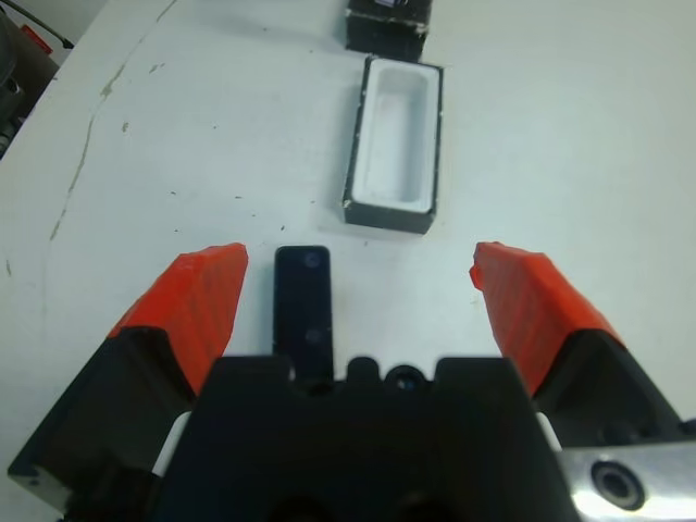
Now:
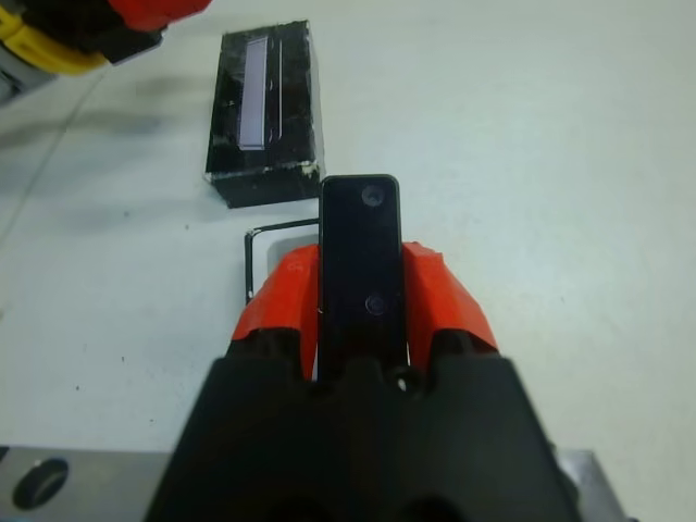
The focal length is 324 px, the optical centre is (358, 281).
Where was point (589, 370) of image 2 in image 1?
[571, 225]
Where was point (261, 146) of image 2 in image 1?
[391, 4]
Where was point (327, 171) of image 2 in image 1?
[426, 48]
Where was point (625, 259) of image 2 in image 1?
[618, 172]
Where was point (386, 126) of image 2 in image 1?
[478, 32]
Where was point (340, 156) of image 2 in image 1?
[438, 40]
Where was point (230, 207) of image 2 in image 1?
[347, 47]
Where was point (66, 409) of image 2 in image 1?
[205, 140]
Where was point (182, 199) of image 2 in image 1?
[310, 31]
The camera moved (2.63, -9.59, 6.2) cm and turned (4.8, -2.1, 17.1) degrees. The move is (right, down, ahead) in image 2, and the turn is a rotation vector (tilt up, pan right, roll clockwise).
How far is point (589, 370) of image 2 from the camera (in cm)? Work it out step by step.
In image 1: (571, 225)
Lens distortion: small
Corrected for the turn = (571, 225) rotated by (-4.8, 2.1, -17.1) degrees = (562, 189)
Disparity in y = 189 − 370 = -181 px
Pixels from centre = 189 − 281 = -92 px
Depth = (focal length × move down − pixels from centre × move ahead) / disparity = (324 × (-9.59) − (-92) × 6.2) / (-181) = (-3107.16 − (-570.4)) / (-181) = -2536.76 / (-181) = 14.0 cm
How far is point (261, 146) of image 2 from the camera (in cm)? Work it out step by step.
In image 1: (391, 4)
Lens distortion: small
Corrected for the turn = (391, 4) rotated by (-4.8, 2.1, -17.1) degrees = (326, 48)
Disparity in y = 48 − 146 = -98 px
Pixels from centre = 48 − 281 = -233 px
Depth = (focal length × move down − pixels from centre × move ahead) / disparity = (324 × (-9.59) − (-233) × 6.2) / (-98) = (-3107.16 − (-1444.6)) / (-98) = -1662.56 / (-98) = 17.0 cm
